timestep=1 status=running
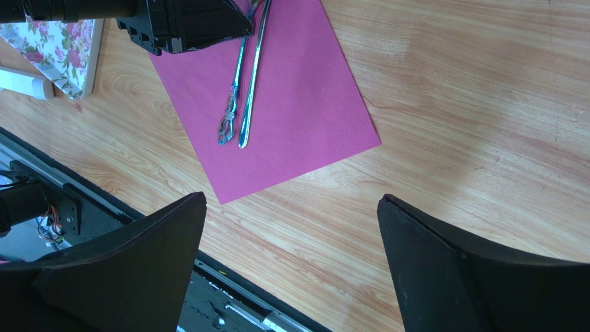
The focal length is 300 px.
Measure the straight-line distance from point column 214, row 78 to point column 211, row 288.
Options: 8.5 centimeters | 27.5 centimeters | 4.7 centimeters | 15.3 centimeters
27.5 centimeters
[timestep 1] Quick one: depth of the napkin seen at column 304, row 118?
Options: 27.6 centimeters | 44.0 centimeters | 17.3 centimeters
27.6 centimeters
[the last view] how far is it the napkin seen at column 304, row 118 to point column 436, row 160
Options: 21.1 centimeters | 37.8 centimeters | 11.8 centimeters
11.8 centimeters
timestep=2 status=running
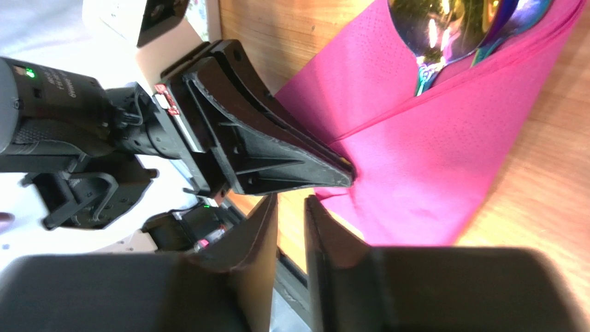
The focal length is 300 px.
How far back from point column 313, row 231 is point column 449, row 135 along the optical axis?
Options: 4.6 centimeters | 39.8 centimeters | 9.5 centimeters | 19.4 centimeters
4.6 centimeters
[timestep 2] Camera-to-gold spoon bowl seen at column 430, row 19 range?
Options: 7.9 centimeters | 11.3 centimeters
11.3 centimeters
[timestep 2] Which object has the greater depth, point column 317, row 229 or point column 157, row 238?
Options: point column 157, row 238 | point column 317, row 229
point column 157, row 238
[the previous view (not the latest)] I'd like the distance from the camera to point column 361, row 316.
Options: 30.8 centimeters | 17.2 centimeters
30.8 centimeters
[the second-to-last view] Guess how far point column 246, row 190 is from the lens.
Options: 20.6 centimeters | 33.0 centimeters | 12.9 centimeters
33.0 centimeters
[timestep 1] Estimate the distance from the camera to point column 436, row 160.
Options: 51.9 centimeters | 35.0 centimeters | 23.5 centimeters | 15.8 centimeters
23.5 centimeters
